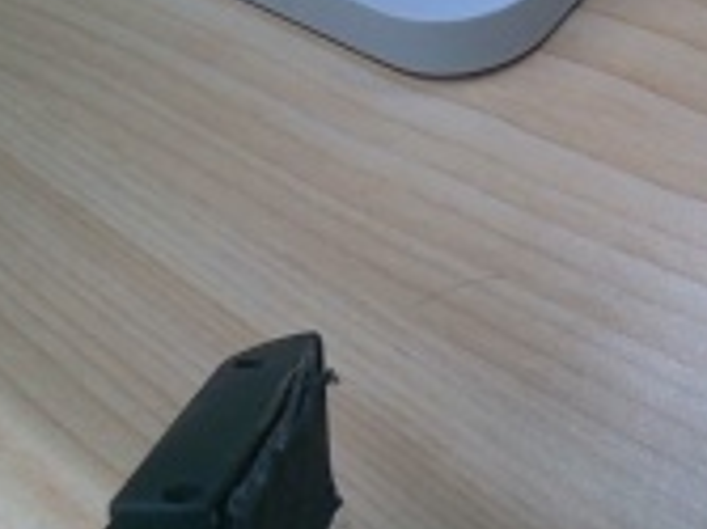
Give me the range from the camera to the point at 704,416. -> 12.7 centimetres
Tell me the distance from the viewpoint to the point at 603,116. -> 16.3 centimetres
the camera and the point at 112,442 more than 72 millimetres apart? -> yes
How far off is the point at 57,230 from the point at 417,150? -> 6.4 centimetres
